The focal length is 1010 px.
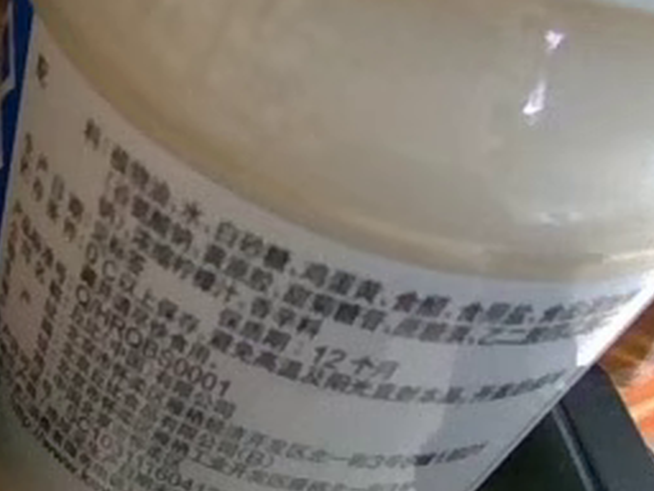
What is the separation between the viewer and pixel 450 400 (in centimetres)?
6.7

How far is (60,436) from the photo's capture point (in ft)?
0.242

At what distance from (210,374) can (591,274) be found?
0.024m

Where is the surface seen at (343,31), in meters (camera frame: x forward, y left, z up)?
(0.054, -0.001, 0.011)

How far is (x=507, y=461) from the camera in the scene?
3.42 inches

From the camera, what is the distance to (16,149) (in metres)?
0.063

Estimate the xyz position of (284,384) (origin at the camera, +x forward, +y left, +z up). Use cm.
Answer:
(6.5, 0.3, -0.9)

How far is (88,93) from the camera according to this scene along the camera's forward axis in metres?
0.057

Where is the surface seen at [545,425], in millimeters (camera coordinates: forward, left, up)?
(83, -17, -14)

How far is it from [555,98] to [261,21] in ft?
0.054

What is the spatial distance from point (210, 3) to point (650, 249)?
0.030m

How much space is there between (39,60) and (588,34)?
32mm

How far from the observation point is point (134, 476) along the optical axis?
2.87 inches

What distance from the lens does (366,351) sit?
0.206 ft

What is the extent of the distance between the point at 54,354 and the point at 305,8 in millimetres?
31

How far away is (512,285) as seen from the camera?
2.39 inches

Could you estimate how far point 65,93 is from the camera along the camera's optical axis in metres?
0.058
